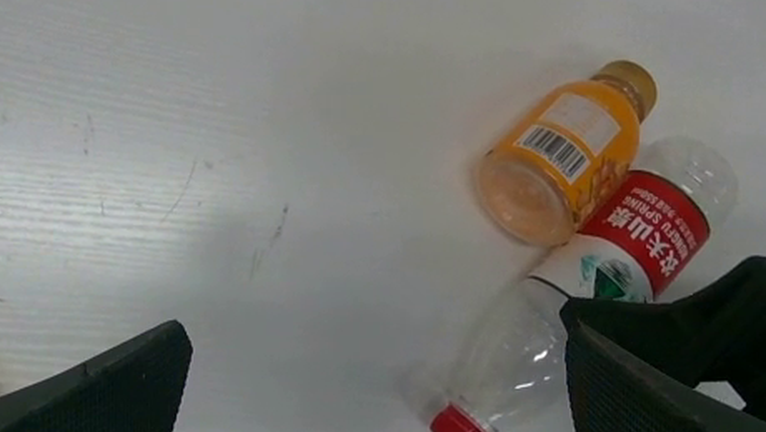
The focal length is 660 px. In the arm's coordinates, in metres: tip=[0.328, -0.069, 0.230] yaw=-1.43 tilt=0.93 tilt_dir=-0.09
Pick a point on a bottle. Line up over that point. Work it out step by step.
Bottle: pixel (560, 162)
Where the gripper would land: (274, 297)
Error right in the picture ~ 0.133 m
Error up in the picture ~ 0.070 m
Picture right, in the arm's axes = (cos(yaw), sin(yaw)) = (cos(-1.43), sin(-1.43)) = (0.140, -0.990)
Picture up, in the arm's axes = (-sin(yaw), cos(yaw)) = (0.990, 0.140)
Move = error right * picture right + error up * picture up = 0.133 * (0.140, -0.990) + 0.070 * (0.990, 0.140) = (0.088, -0.122) m
Goal = tip + move = (0.328, -0.069) + (0.088, -0.122) = (0.416, -0.191) m
Distance to move = sqrt(0.088**2 + (-0.122)**2) = 0.150 m
Lined up before moving (within 0.02 m)? 0.150 >= 0.02, so no
